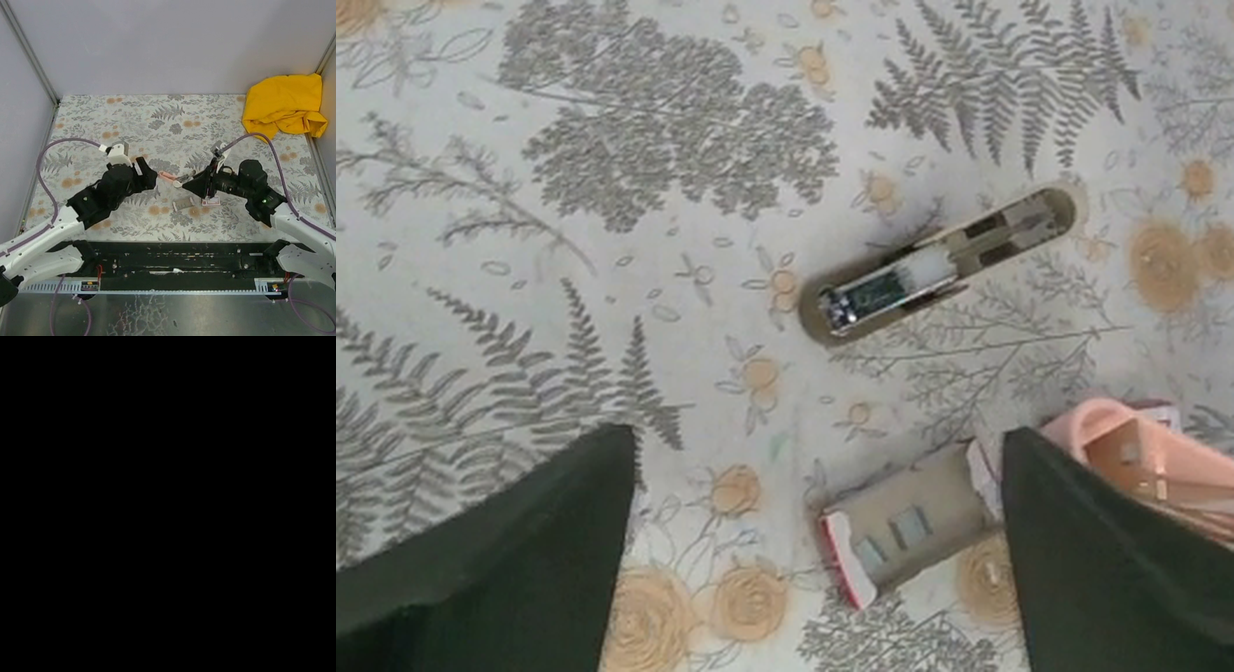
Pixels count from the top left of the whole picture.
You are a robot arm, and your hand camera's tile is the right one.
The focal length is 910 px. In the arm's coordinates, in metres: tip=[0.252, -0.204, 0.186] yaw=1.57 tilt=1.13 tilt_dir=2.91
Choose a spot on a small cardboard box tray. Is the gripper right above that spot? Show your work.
Small cardboard box tray: pixel (905, 519)
Spot straight below the gripper: (594, 482)
Offset right in the picture ≈ 0.118 m
Offset up in the picture ≈ -0.012 m
Picture right, in the arm's axes = (cos(yaw), sin(yaw)) = (cos(1.57), sin(1.57)) = (0.001, 1.000)
Picture up, in the arm's axes = (-sin(yaw), cos(yaw)) = (-1.000, 0.001)
Move = offset right * picture right + offset up * picture up = 0.118 * (0.001, 1.000) + (-0.012) * (-1.000, 0.001) = (0.012, 0.118) m
New position = tip + move = (0.252, -0.204) + (0.012, 0.118) = (0.264, -0.086) m
Distance to move = sqrt(0.012^2 + 0.118^2) = 0.119 m
Lined up (within 0.02 m)? 0.119 >= 0.02, so no
